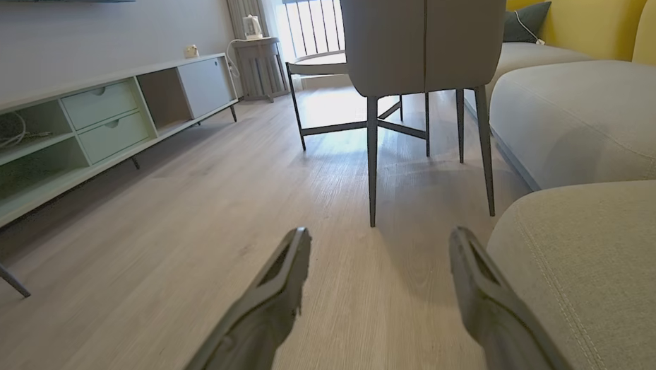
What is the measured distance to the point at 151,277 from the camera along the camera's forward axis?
3.666 ft

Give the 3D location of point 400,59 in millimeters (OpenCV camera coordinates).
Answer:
(188, -325, 879)

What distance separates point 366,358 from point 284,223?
0.649 meters

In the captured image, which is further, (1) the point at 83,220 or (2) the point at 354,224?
(1) the point at 83,220

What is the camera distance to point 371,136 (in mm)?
1062

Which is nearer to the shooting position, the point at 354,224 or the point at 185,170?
the point at 354,224

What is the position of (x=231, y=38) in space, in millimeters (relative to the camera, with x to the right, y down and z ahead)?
(-987, -1525, 3750)

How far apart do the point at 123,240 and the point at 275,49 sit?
8.860 feet

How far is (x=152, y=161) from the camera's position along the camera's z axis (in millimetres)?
2321

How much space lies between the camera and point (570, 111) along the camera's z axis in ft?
2.597

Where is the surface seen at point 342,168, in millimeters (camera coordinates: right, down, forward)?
(72, -79, 1626)

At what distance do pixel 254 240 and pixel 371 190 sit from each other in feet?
1.395

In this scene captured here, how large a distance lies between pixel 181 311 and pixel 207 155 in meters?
1.431

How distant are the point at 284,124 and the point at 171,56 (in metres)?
1.057

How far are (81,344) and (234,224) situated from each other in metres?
0.544

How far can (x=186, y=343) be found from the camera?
83.2 centimetres

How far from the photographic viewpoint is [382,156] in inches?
65.38

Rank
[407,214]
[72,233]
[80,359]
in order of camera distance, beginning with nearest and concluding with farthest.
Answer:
[80,359] < [407,214] < [72,233]

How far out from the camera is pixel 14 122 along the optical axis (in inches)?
64.09

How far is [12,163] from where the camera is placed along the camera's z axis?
1.656 metres

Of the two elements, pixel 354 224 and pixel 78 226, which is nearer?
pixel 354 224

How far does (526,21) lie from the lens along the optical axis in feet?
7.239

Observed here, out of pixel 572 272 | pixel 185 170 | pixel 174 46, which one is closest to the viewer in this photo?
pixel 572 272
